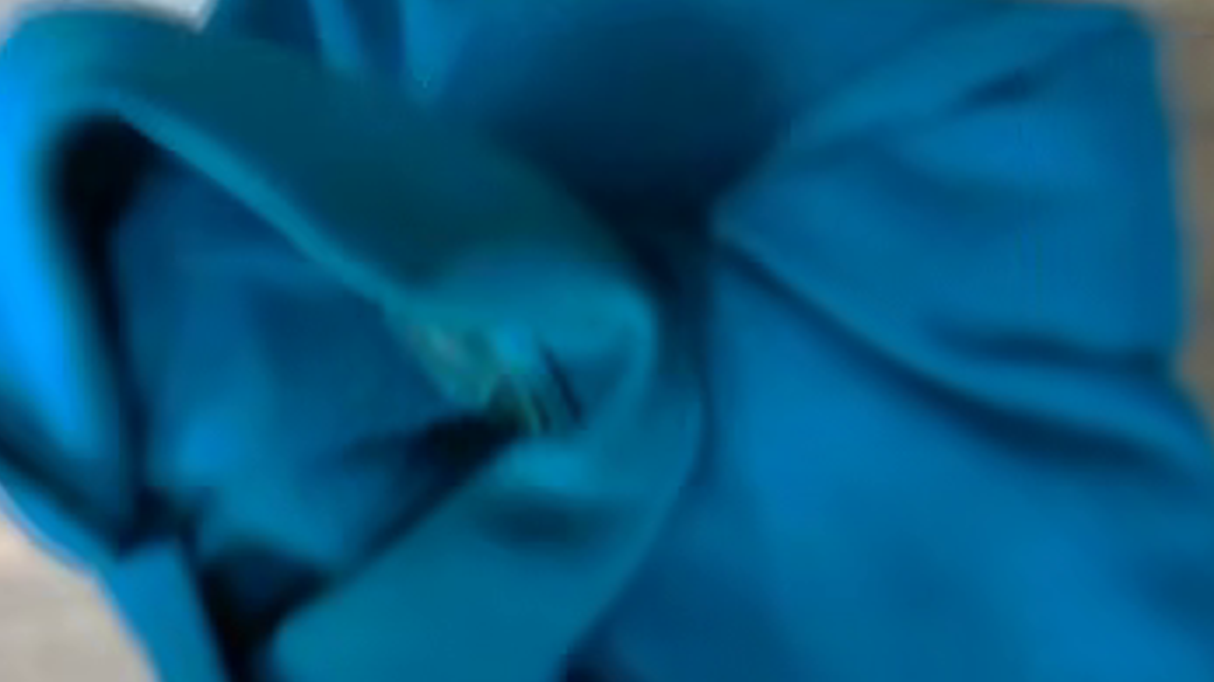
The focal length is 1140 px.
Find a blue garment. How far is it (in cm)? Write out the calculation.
Location: (547, 341)
Edge pixels: (28, 524), (1165, 370)
Size in pixels = √((1165 − 28)² + (524 − 370)²) = 1147 px
Real size ≈ 21.0 cm
Depth = focal length × real size / size in pixels = 1140 × 21.0 / 1147 = 20.9 cm
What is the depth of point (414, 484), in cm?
21.5
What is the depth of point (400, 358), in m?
0.211
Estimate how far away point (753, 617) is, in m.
0.223
